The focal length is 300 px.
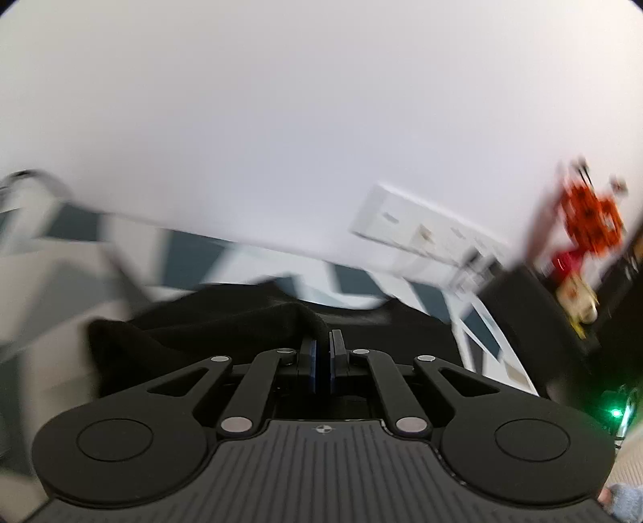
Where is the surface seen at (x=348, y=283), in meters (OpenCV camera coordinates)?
(0.038, 0.028, 0.475)

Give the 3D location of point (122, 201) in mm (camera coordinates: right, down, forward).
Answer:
(-283, -90, 346)

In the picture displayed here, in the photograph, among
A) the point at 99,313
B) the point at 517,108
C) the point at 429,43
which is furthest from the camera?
the point at 517,108

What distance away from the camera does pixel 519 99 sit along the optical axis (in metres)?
0.39

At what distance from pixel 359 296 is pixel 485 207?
315 millimetres

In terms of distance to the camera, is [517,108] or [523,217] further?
[523,217]

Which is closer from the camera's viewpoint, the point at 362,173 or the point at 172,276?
the point at 172,276

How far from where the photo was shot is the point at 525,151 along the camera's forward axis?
0.46 m

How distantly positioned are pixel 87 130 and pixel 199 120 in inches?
6.39

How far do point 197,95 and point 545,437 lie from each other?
40.2cm

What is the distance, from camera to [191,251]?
0.38 metres

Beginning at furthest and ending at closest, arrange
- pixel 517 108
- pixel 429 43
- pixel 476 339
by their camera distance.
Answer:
pixel 476 339, pixel 517 108, pixel 429 43

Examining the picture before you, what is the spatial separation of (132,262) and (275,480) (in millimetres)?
353

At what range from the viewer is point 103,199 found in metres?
0.33

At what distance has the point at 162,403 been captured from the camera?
62mm

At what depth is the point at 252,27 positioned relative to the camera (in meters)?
0.26

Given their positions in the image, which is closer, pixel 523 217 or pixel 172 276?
pixel 172 276

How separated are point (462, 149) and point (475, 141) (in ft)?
0.10

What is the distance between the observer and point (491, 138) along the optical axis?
16.85 inches

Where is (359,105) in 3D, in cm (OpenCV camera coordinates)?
(4.7, -21.2, 35.5)

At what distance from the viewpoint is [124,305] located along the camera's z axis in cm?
26.6

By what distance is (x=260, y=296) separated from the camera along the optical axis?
35.1cm

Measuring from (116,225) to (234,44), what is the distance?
0.28 meters
